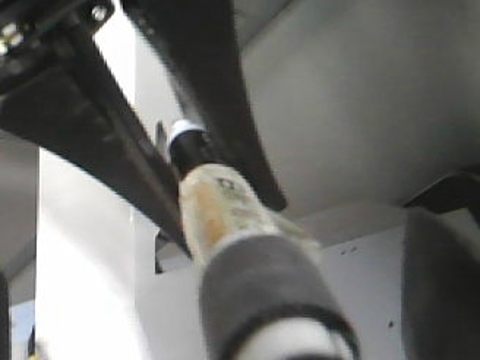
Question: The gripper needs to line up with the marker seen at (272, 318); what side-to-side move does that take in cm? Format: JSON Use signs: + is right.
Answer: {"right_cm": 0.8}

